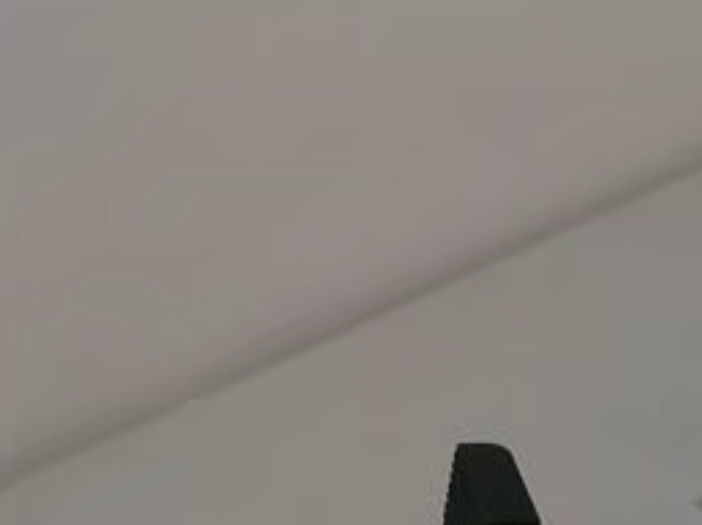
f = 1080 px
- measured distance point (20,28) to point (254,145) (metres): 0.10
- depth at point (36,433) (metres): 0.37
- point (36,433) → point (36,58) length (metres): 0.13
- depth of point (20,28) (metres): 0.33
- viewer distance to point (254,145) (metres): 0.40
